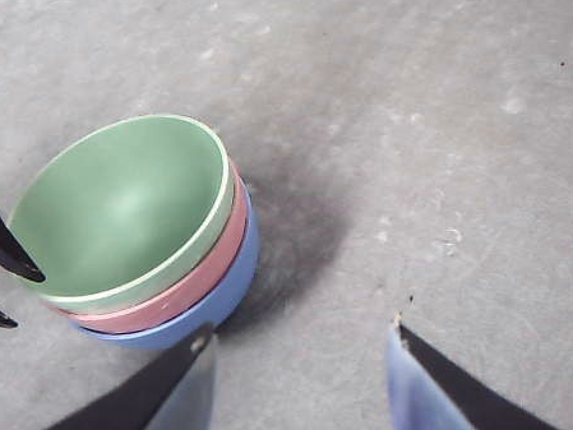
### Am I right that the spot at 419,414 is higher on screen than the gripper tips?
no

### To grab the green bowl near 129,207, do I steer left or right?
left

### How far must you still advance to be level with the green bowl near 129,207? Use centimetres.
30.1 centimetres

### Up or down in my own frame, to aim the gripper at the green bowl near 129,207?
down

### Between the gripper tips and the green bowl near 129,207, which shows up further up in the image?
the green bowl near 129,207

